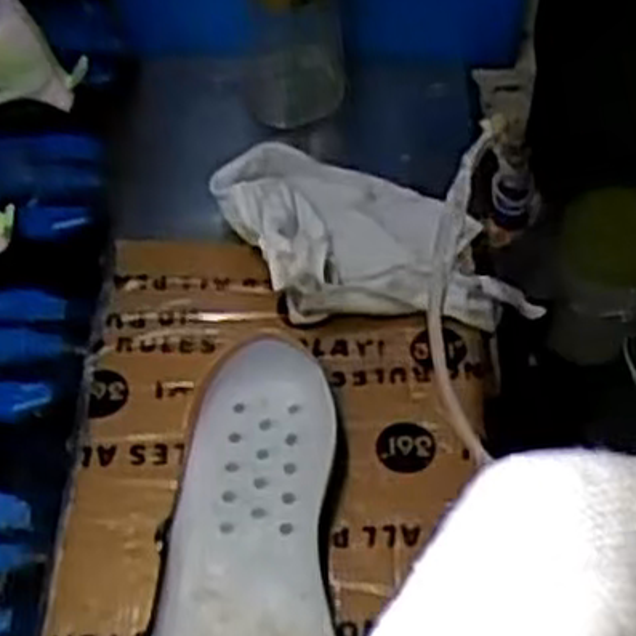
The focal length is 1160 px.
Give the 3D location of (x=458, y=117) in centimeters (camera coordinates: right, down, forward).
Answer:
(10.0, -14.2, 82.8)

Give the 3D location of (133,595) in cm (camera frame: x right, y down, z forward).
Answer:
(-9.5, 14.4, 60.8)

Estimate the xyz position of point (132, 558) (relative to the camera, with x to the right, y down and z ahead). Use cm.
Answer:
(-9.8, 12.7, 61.8)

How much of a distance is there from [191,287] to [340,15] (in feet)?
0.664

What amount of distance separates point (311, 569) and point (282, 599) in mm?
21

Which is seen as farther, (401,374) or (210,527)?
(401,374)

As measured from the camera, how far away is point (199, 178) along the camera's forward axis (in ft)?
2.567

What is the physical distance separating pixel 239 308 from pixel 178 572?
0.178 meters

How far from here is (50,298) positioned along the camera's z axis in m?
0.757

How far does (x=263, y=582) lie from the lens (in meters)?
0.591

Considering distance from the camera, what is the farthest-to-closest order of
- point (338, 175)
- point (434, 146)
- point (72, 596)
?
point (434, 146), point (338, 175), point (72, 596)

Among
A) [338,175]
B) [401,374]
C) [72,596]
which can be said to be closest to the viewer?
[72,596]

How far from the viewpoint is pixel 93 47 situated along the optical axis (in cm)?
87.3

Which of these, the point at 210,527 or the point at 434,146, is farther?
the point at 434,146

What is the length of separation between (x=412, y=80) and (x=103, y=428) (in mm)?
338

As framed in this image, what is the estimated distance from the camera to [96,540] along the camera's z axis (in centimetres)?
62.0

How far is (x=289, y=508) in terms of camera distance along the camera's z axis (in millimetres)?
615

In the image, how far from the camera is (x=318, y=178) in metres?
0.747

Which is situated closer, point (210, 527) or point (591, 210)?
point (210, 527)

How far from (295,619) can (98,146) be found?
391 millimetres

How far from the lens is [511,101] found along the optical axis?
2.760 ft

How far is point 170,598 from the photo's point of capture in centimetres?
58.8

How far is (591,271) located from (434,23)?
0.198 metres
